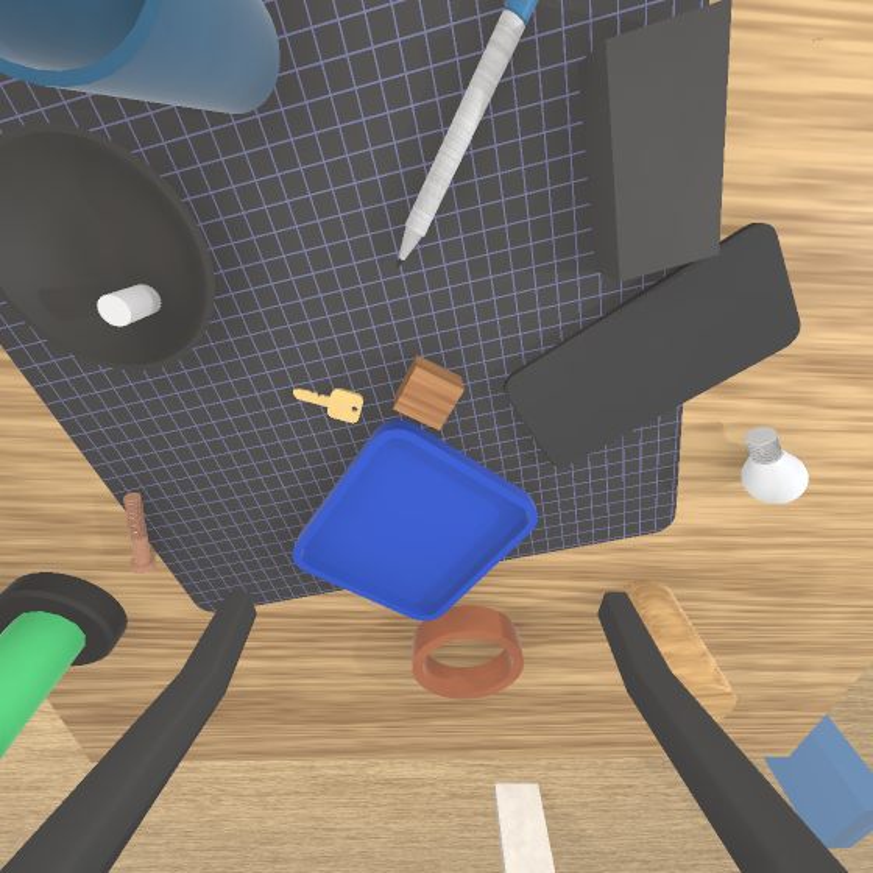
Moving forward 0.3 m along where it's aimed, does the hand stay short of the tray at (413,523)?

No.

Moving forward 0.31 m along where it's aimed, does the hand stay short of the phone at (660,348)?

No.

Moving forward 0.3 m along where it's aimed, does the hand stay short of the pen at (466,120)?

No.

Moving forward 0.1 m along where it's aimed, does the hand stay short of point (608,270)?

Yes.

